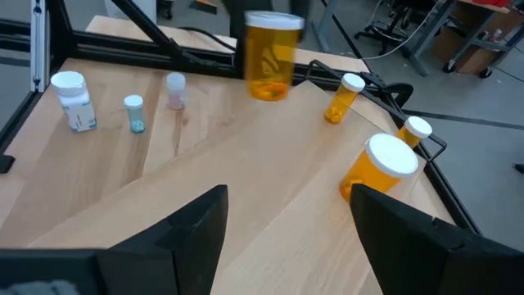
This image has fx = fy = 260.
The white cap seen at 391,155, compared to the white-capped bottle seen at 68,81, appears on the right side in the image.
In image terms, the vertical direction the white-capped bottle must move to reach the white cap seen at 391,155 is down.
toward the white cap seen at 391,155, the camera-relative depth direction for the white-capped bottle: closer
